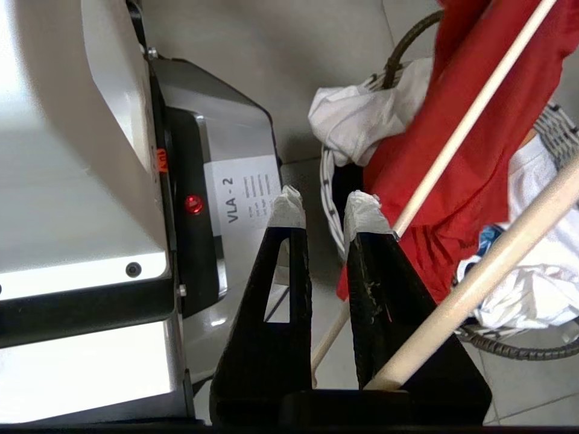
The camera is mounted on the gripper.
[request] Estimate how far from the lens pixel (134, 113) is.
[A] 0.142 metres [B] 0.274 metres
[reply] B
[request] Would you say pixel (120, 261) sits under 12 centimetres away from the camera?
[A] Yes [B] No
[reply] B
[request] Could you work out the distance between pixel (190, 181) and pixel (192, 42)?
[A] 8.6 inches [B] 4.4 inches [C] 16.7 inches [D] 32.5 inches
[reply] C
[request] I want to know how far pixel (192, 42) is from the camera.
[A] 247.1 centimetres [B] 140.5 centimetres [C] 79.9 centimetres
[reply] C
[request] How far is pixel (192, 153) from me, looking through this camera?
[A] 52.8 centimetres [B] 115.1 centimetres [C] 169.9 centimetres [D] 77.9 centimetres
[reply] A
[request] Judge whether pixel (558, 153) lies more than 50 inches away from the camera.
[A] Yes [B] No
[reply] B
